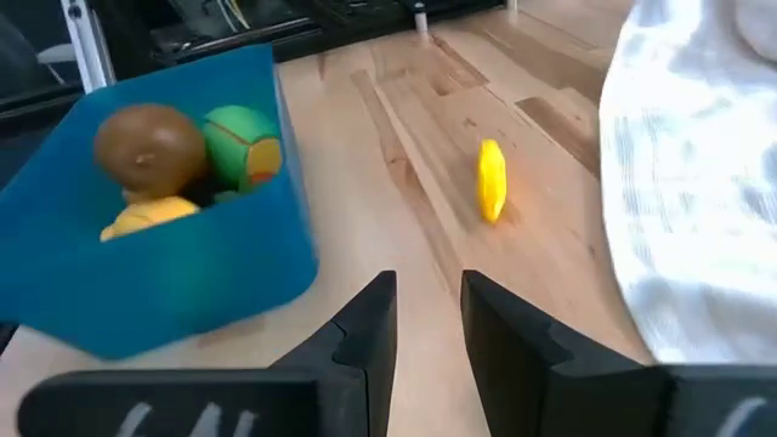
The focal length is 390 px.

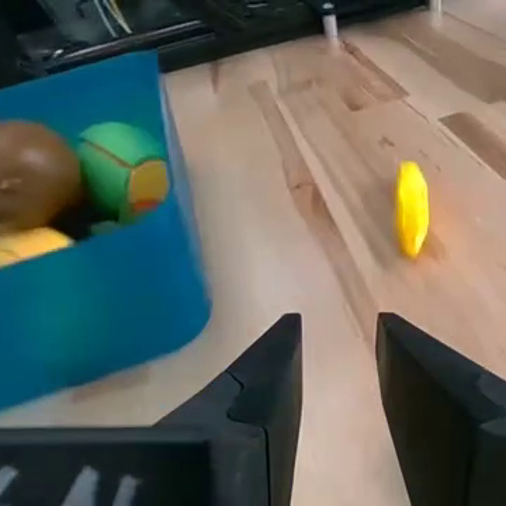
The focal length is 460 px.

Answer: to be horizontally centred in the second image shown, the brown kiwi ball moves right.
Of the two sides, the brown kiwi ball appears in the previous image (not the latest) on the left.
